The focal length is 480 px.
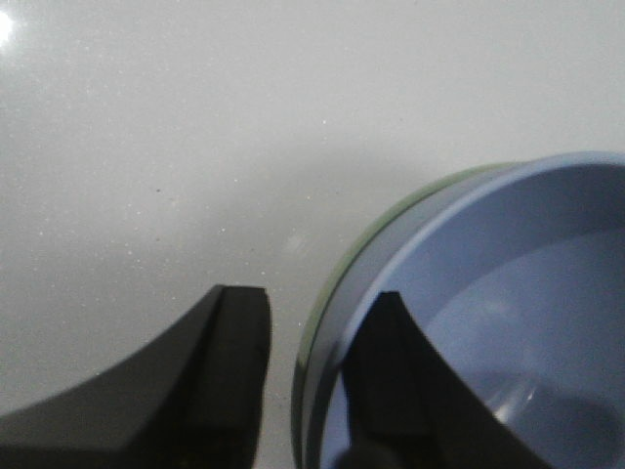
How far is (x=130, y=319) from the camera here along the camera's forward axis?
17.0 cm

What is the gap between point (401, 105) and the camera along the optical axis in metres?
0.186

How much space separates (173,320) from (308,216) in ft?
0.201

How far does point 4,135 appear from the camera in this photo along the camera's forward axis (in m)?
0.164

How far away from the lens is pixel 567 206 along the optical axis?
0.141 meters

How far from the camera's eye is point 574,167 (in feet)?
0.410

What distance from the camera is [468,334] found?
0.163 m

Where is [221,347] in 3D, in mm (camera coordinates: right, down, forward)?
(-17, 25, 89)

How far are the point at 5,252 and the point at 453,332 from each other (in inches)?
6.07

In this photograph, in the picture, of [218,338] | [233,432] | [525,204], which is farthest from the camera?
[525,204]

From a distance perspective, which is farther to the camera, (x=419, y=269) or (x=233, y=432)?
(x=419, y=269)

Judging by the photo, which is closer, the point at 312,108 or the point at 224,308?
the point at 224,308

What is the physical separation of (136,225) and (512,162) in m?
0.145

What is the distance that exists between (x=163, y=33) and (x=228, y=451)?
0.486 feet

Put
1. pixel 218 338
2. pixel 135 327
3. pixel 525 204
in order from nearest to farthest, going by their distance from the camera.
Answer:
pixel 218 338, pixel 525 204, pixel 135 327

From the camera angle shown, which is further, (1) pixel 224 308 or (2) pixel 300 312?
(2) pixel 300 312

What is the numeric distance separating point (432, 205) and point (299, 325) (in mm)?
77

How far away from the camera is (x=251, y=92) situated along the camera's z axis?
0.582 feet

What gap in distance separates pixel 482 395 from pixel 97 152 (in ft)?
0.513

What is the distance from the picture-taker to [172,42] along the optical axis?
173 mm

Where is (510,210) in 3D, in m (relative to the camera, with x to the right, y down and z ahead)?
(0.058, -0.001, 0.143)

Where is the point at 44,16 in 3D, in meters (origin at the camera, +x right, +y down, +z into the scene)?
(-0.093, -0.068, 0.167)

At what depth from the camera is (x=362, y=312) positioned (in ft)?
0.325
